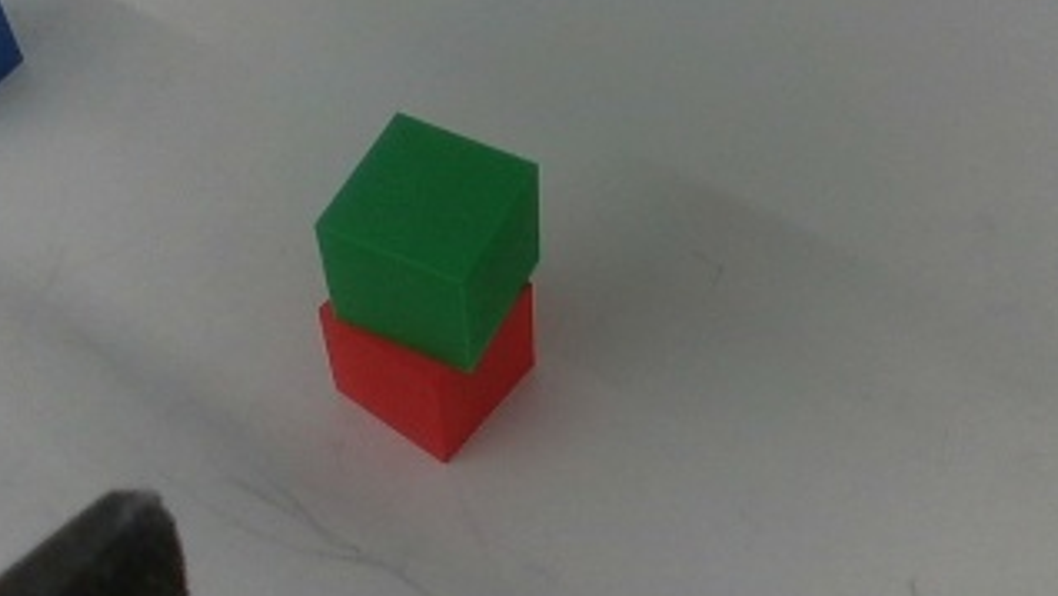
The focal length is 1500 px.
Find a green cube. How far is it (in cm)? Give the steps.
Pixel: (430, 214)
Edge pixels: (387, 338), (468, 141)
Apparent size = √((468 − 387)² + (338 − 141)²) = 213 px
Real size ≈ 6.7 cm
Depth = focal length × real size / apparent size = 1500 × 6.7 / 213 = 47.2 cm
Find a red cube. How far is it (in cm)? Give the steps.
Pixel: (430, 397)
Edge pixels: (336, 385), (532, 369)
Apparent size = √((532 − 336)² + (385 − 369)²) = 197 px
Real size ≈ 6.7 cm
Depth = focal length × real size / apparent size = 1500 × 6.7 / 197 = 51.0 cm
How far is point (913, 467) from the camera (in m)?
0.509
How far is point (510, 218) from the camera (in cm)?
44.3
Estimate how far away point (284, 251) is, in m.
0.559
